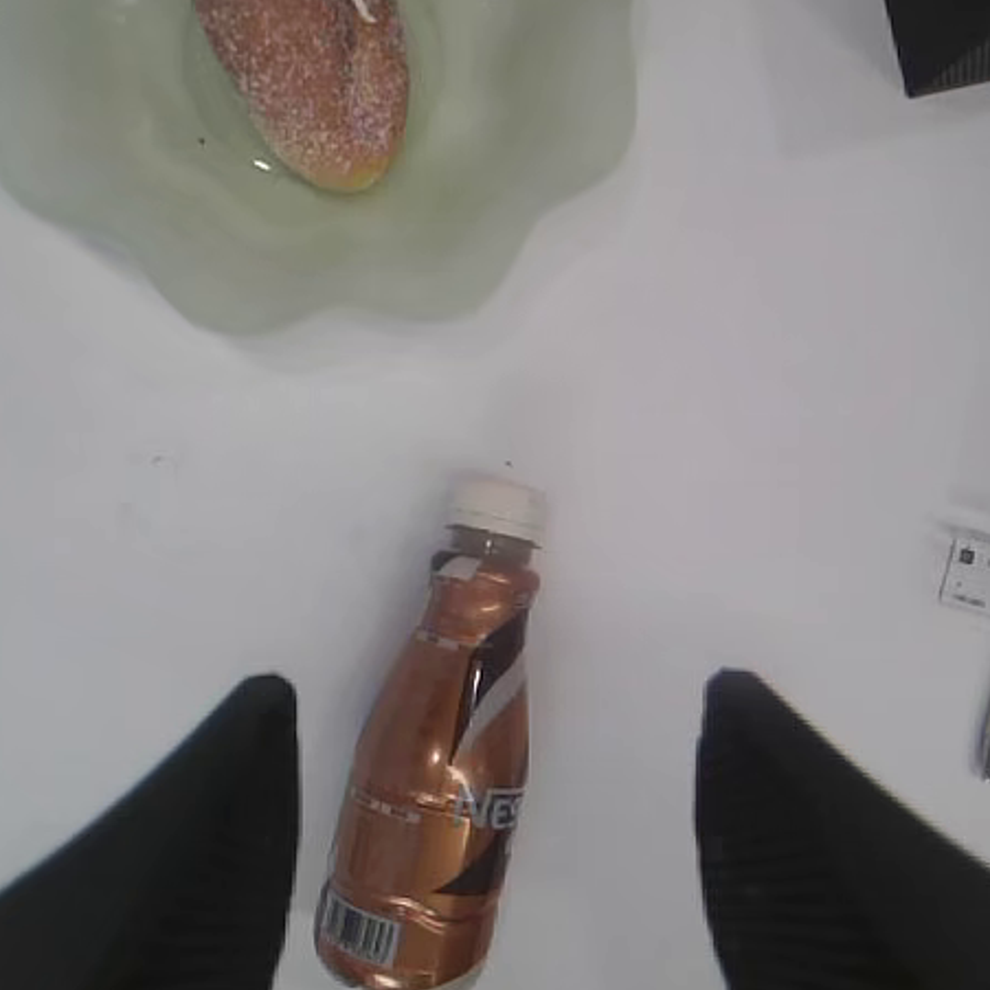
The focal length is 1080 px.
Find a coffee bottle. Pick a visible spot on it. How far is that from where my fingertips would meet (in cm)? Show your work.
Where the fingertips would meet: pixel (498, 752), depth: about 12.0 cm
Coffee bottle: pixel (433, 808), depth: about 33.3 cm
Ahead = object depth - fingertip depth = 33.3 - 12.0 = 21.3 cm
Right of the fingertips: about -1.6 cm
Down from the fingertips: about 7.3 cm
Straight-line distance = sqrt(ahead^2 + right^2 + down^2) = sqrt(21.3^2 + (-1.6)^2 + 7.3^2) = 22.6 cm
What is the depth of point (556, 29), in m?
0.368
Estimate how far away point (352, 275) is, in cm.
37.4
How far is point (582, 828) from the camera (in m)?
0.395
